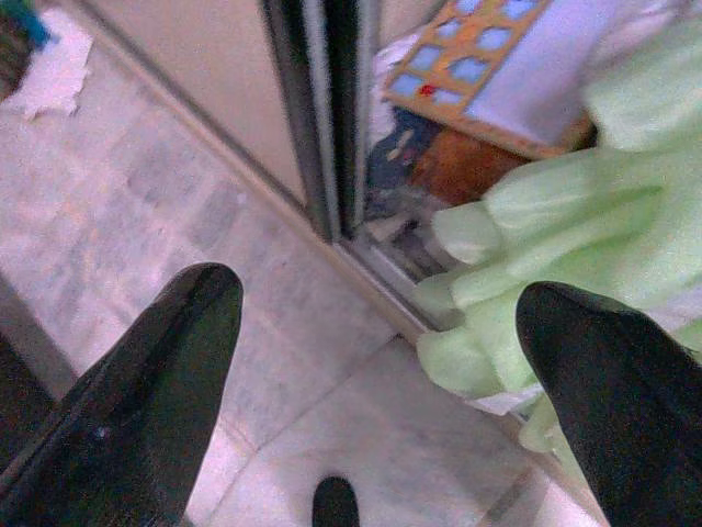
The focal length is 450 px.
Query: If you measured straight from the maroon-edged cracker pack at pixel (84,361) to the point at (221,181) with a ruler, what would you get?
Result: The camera can't see the maroon-edged cracker pack from here.
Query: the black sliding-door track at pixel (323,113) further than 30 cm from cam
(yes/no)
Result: Yes.
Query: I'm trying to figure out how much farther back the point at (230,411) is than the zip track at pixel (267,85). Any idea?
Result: There isn't a zip track in this view.
